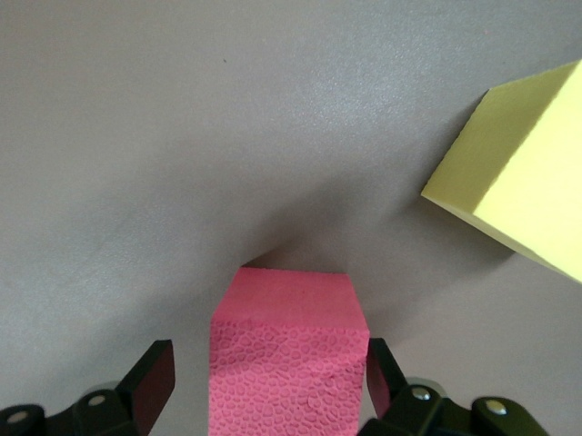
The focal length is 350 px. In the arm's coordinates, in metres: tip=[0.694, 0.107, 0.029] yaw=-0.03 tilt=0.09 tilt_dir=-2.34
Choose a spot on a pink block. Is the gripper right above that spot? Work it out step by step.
Pink block: pixel (289, 335)
Where the gripper would land: (270, 347)
Gap right in the image ≈ 0.010 m
Gap up in the image ≈ 0.020 m
Image right, in the arm's axes = (cos(yaw), sin(yaw)) = (cos(-0.03), sin(-0.03)) = (1.000, -0.030)
Image up, in the arm's axes = (-sin(yaw), cos(yaw)) = (0.030, 1.000)
Move = gap right × image right + gap up × image up = 0.010 × (1.000, -0.030) + 0.020 × (0.030, 1.000) = (0.011, 0.020) m
New position = tip + move = (0.694, 0.107) + (0.011, 0.020) = (0.705, 0.127) m
Distance to move = √(0.011² + 0.020²) = 0.023 m
Lined up (within 0.02 m)? 0.023 ≥ 0.02, so no
